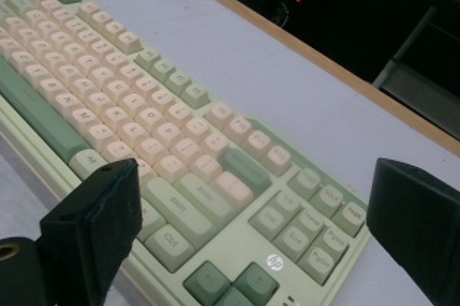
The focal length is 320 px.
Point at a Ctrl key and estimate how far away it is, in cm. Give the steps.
Location: (170, 248)
Opposite edges: (155, 232), (184, 261)
Apparent span = √((184 − 155)² + (261 − 232)²) = 41 px
Actual span ≈ 2.2 cm
Depth = focal length × actual span / apparent span = 320 × 2.2 / 41 = 17.2 cm
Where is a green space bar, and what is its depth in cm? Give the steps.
Location: (56, 132)
Opposite edges: (20, 113), (39, 94)
Apparent span = √((39 − 20)² + (113 − 94)²) = 27 px
Actual span ≈ 1.7 cm
Depth = focal length × actual span / apparent span = 320 × 1.7 / 27 = 20.1 cm
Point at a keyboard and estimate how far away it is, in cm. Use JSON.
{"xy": [249, 243], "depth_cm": 19.0}
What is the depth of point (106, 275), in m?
0.074
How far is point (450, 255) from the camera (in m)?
0.070
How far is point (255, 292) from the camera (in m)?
0.165
